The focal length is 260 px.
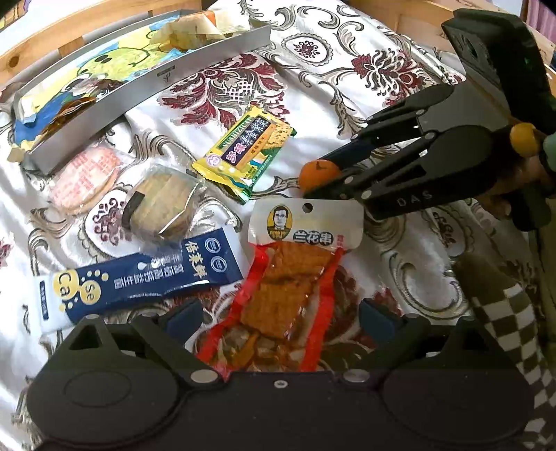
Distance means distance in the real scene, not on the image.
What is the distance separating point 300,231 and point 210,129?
137mm

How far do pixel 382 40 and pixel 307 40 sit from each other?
0.116 metres

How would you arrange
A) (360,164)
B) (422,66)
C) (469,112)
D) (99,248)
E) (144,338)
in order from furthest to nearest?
(422,66)
(360,164)
(99,248)
(469,112)
(144,338)

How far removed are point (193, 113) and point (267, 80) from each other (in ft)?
0.337

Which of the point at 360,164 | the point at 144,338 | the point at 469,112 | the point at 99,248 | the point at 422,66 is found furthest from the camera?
the point at 422,66

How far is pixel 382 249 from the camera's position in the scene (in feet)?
0.613

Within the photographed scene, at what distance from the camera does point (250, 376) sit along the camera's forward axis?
0.198 feet

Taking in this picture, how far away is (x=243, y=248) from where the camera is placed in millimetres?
192

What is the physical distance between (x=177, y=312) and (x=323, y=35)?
0.402m

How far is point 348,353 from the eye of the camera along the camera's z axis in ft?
0.458

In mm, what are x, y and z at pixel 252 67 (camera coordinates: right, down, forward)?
(-35, -212, 268)

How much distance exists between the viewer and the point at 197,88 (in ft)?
0.781

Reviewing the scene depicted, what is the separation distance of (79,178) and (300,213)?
0.192m

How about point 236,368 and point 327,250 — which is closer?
point 236,368

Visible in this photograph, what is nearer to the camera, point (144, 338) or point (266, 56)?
point (144, 338)

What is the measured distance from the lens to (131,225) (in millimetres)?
159

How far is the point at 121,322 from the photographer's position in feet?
0.472

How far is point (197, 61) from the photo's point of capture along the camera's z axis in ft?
0.776

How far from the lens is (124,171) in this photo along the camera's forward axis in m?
0.188

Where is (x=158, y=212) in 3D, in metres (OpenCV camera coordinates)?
(-0.083, -0.018, 0.161)

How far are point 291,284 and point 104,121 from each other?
23.8cm

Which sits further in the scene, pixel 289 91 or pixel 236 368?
pixel 289 91

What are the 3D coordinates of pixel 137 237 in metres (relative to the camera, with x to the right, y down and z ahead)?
(-0.102, -0.002, 0.164)
